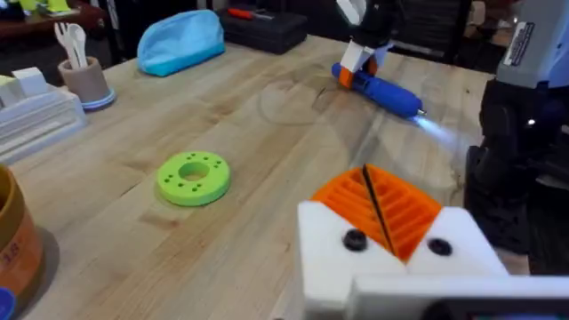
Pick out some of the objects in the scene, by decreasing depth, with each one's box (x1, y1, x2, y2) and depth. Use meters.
1. red screwdriver: [228, 8, 274, 20], 0.811 m
2. black case: [217, 9, 307, 54], 0.783 m
3. blue fabric pouch: [137, 10, 225, 76], 0.667 m
4. brown cup: [58, 57, 110, 103], 0.518 m
5. white plastic fork: [54, 22, 79, 69], 0.518 m
6. white cube: [12, 67, 48, 97], 0.452 m
7. lime green ring: [156, 151, 230, 206], 0.408 m
8. brown cup: [0, 164, 45, 315], 0.262 m

